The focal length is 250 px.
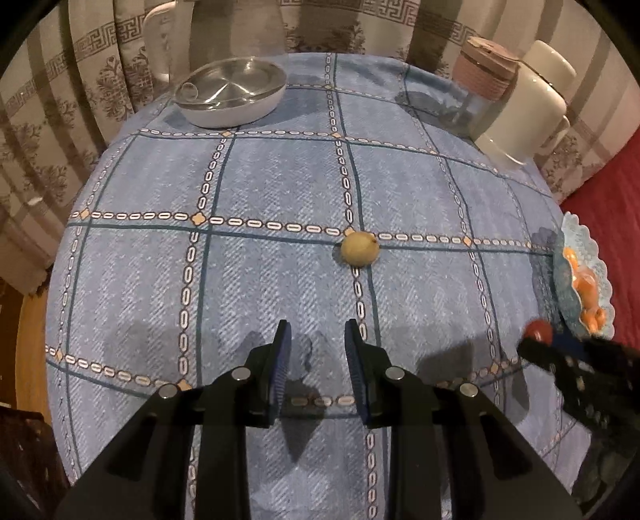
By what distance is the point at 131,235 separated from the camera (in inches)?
6.39

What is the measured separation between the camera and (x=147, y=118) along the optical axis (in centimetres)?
23.6

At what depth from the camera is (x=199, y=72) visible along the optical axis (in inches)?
9.16

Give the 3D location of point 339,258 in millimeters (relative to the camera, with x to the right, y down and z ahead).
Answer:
(17, -4, 192)

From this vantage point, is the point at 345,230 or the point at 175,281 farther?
the point at 345,230

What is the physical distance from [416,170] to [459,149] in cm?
12.7

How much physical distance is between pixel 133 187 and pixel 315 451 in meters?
0.269

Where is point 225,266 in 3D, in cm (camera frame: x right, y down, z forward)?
(-6.8, 0.2, 17.3)

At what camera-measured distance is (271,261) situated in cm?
18.2

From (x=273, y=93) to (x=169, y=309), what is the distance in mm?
254

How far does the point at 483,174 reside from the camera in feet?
0.894

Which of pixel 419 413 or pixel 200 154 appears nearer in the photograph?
pixel 419 413

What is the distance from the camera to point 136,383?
0.404 ft

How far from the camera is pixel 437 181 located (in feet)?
0.798

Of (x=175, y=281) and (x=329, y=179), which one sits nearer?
(x=175, y=281)

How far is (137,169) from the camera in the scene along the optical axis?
0.619 feet

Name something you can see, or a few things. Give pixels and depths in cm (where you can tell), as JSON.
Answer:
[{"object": "glass lid", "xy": [232, 94]}, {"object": "white jug", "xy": [528, 104]}, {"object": "small yellow-brown fruit", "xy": [359, 249], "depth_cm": 17.6}, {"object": "round red fruit", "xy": [539, 330]}, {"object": "blue checked tablecloth", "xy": [260, 180], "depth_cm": 21.1}, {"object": "pink lid", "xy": [486, 76]}]

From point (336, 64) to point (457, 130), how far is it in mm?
228
